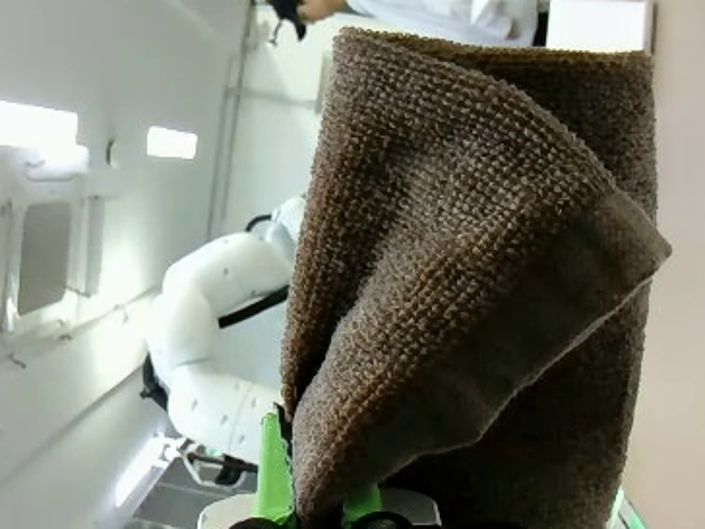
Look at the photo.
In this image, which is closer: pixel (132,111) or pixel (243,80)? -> Pixel (132,111) sits closer.
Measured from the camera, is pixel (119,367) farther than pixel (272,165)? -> no
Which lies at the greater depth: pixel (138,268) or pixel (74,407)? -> That would be pixel (138,268).
